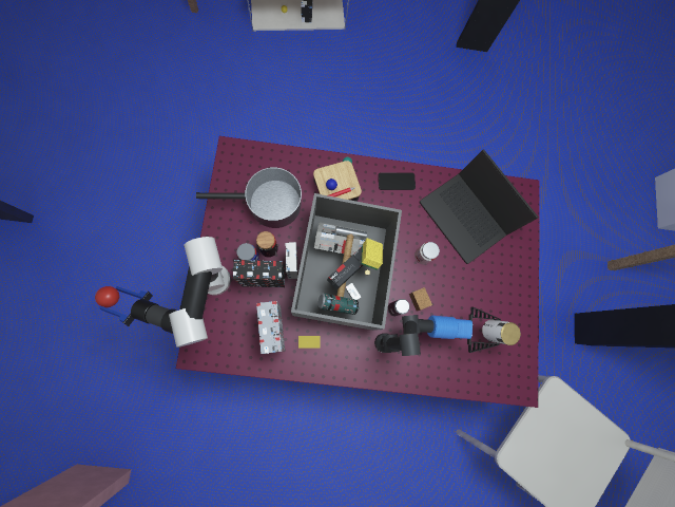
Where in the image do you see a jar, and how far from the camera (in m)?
[426,252], 1.470 m

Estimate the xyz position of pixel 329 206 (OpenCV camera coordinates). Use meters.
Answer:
(-0.028, -0.166, 1.439)

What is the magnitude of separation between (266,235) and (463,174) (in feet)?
2.682

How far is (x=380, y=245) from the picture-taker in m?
1.380

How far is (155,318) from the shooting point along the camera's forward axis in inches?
45.16

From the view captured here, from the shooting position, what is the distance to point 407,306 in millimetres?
1397

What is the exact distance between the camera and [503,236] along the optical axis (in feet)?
5.273

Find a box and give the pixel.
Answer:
[291,261]

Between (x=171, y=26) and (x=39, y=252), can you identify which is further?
(x=171, y=26)

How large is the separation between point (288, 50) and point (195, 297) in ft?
6.124

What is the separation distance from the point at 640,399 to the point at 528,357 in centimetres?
115.8

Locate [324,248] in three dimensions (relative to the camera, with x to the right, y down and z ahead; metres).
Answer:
(-0.047, -0.017, 1.455)

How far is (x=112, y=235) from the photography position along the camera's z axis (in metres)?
2.121

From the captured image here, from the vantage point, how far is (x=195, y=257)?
1100mm

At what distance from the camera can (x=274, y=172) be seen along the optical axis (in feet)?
4.980

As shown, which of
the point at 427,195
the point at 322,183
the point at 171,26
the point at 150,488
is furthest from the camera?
the point at 171,26

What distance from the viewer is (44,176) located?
2155 mm

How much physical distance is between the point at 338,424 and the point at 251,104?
179.5cm

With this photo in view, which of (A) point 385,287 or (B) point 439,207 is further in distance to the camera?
(B) point 439,207
